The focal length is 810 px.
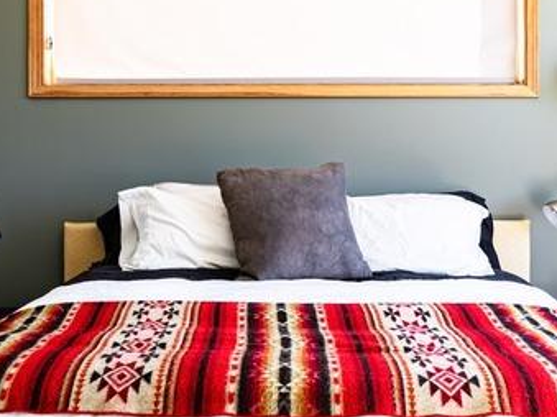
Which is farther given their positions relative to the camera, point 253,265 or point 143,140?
point 143,140

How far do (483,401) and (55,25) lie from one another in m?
2.72

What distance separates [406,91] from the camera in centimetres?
358

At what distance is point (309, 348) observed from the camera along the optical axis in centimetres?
195

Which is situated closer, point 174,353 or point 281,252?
point 174,353

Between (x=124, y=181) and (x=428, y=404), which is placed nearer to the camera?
(x=428, y=404)

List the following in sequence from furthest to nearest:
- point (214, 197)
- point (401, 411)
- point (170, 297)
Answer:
point (214, 197), point (170, 297), point (401, 411)

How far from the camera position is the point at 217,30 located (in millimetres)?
3627

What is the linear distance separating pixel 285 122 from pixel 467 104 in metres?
0.83

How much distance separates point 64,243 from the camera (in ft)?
11.8

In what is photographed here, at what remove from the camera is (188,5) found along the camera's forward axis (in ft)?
11.9

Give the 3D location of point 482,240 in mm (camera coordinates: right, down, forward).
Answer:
(838, 129, 3300)

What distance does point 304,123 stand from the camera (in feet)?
11.9

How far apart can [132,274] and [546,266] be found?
73.2 inches

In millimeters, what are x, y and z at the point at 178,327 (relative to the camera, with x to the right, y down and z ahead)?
(-260, 308, 2158)

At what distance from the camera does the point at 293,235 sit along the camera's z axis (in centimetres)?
292

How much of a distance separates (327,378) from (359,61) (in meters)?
2.15

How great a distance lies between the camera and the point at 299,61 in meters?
3.63

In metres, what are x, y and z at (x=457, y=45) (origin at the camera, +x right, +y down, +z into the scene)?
(0.82, -0.75, 3.61)

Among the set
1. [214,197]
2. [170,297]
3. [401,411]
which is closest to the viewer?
[401,411]

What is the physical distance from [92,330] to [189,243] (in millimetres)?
984

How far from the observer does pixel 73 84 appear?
3663mm

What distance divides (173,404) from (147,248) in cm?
145
